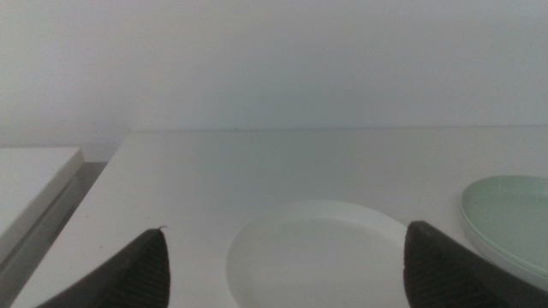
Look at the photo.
Moving straight along its axis, the tool tip reaches the level of the white bowl at [313, 251] after 0.22 m.
